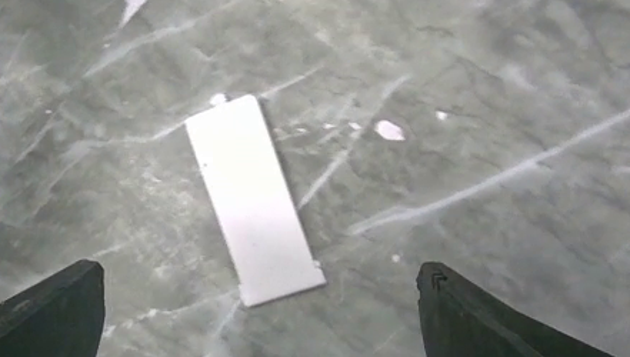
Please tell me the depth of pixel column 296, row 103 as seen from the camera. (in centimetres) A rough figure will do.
Roughly 19 centimetres from the viewpoint.

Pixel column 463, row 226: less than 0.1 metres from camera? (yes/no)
no

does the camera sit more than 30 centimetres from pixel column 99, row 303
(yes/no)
no

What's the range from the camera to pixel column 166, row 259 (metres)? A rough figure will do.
I'd estimate 0.20 metres.

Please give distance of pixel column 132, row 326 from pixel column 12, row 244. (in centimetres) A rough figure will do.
Roughly 5 centimetres in a straight line.

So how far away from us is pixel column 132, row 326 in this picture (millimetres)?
I'd estimate 200 millimetres.

